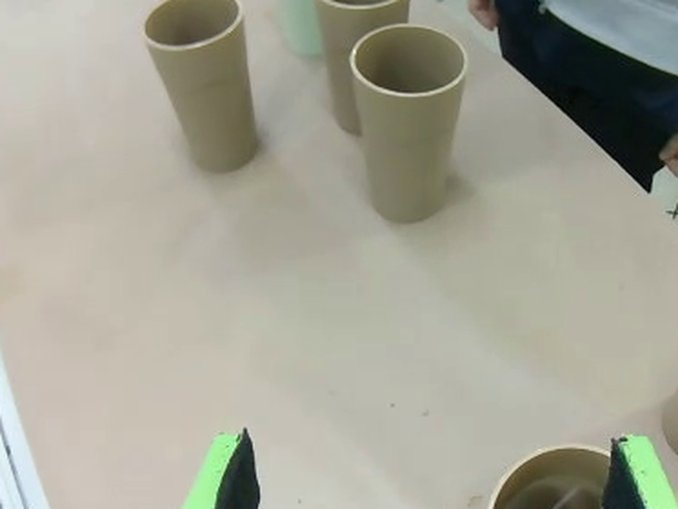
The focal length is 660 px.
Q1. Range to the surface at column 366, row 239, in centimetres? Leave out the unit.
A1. 58.5

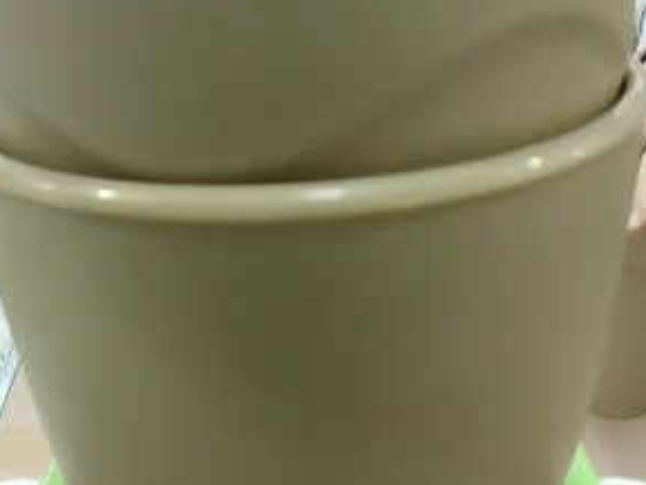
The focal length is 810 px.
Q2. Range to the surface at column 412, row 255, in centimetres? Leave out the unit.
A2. 6.4

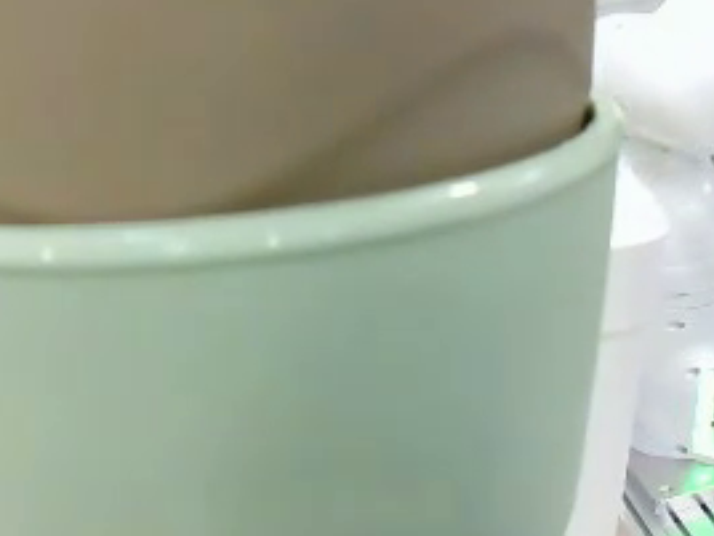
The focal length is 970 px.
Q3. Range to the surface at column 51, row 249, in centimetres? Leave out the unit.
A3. 5.8

